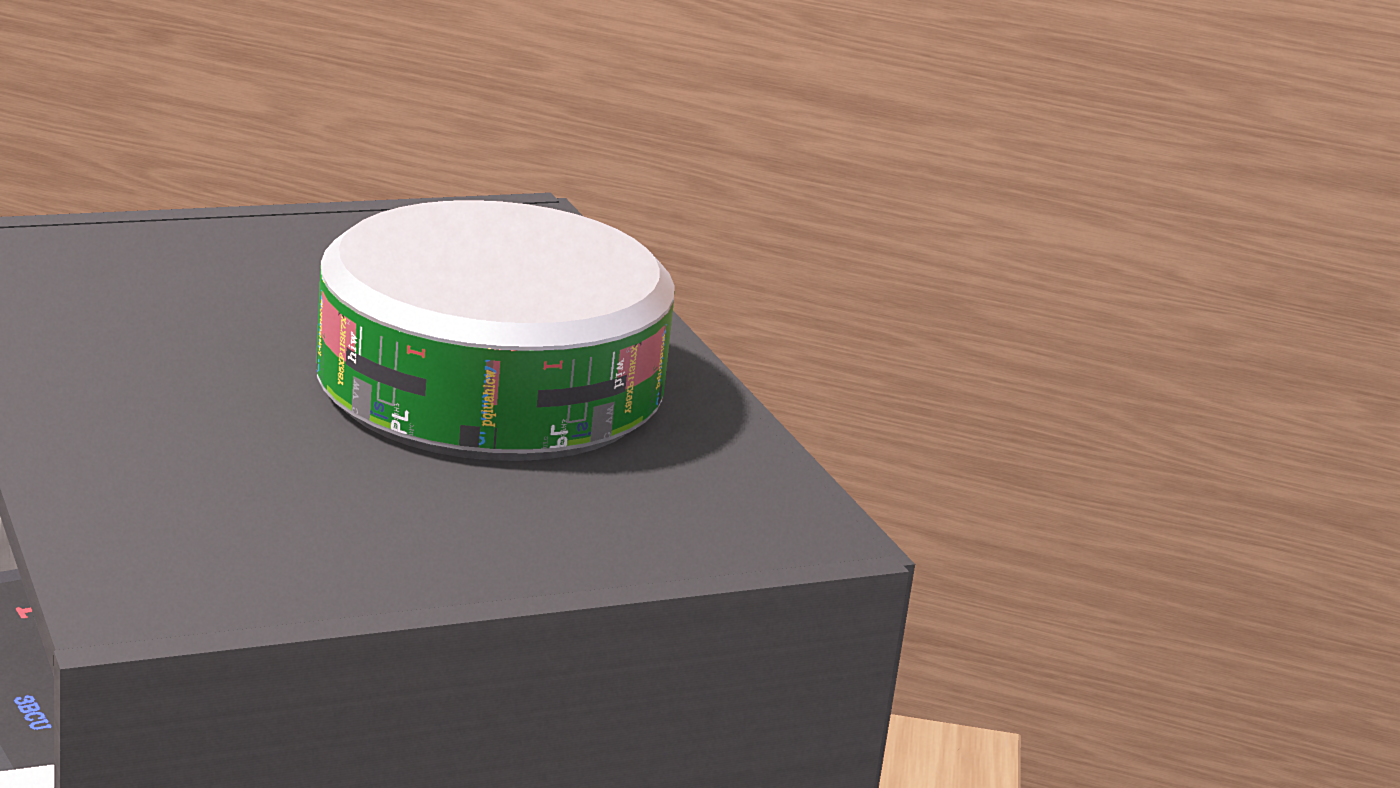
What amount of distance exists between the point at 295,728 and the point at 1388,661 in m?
2.198

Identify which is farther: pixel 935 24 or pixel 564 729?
pixel 935 24

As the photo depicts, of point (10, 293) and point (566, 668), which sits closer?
point (566, 668)

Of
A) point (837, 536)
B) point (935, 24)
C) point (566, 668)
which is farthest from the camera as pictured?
point (935, 24)

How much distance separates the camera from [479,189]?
2648mm

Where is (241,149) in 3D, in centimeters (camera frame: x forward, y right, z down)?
(271.5, -50.1, -26.7)

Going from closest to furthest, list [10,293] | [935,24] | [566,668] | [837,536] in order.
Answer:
[566,668], [837,536], [10,293], [935,24]

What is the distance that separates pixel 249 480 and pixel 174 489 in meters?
0.017

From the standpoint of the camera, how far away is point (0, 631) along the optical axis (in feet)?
1.987

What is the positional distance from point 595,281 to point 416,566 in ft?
0.313

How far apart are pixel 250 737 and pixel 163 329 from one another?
0.514 feet

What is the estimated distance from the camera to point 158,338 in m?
0.618

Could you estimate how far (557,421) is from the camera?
572mm

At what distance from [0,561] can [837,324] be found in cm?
192.0

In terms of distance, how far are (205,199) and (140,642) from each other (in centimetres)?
232.2

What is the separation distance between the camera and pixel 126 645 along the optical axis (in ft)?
1.594

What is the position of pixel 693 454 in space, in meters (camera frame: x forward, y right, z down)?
(0.591, -0.002, 0.014)

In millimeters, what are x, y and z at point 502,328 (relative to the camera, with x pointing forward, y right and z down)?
(561, -45, -15)

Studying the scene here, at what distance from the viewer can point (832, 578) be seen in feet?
1.776

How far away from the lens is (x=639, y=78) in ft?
8.353

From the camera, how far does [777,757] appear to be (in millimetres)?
556

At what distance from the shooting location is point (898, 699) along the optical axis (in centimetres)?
273.1

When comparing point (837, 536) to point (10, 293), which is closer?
point (837, 536)
